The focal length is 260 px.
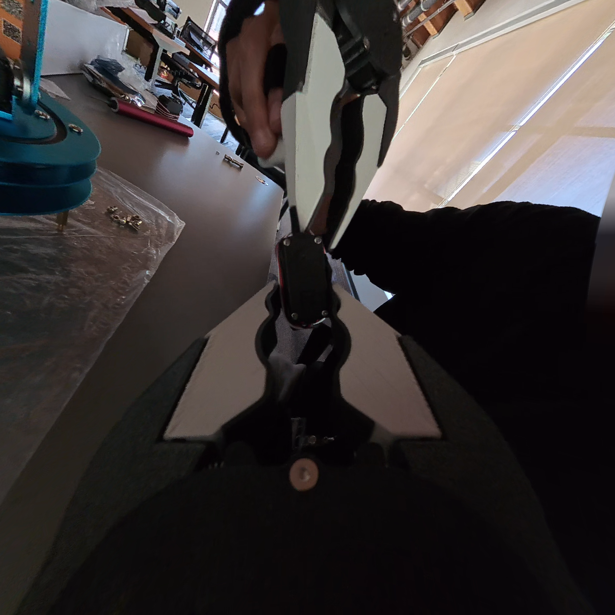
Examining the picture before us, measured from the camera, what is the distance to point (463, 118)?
269.9 cm

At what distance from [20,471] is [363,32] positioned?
0.262 meters

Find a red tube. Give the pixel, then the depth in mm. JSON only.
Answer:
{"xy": [150, 116], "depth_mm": 442}

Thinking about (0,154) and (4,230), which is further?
(4,230)

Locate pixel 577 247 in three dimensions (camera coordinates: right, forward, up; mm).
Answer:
(272, 260, 60)

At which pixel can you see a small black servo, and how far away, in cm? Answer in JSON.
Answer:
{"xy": [304, 279], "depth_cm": 12.4}

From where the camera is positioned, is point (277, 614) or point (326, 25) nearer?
point (277, 614)

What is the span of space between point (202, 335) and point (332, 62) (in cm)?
19.1

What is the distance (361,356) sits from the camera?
0.085 meters

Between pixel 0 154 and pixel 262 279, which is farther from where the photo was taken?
pixel 262 279

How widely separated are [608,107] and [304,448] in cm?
268.7

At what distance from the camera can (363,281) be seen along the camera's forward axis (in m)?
2.863

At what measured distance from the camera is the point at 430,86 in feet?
11.993

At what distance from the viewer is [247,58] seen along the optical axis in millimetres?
159

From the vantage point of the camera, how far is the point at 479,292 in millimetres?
291

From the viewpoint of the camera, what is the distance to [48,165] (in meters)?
0.125

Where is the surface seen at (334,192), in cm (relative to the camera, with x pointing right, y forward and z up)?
(1.7, 16.0, 7.1)

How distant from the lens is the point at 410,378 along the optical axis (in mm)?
77

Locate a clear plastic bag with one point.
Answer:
(83, 266)

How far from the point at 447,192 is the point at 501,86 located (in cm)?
105.4

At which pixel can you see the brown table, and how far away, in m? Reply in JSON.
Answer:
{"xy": [199, 216], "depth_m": 0.336}
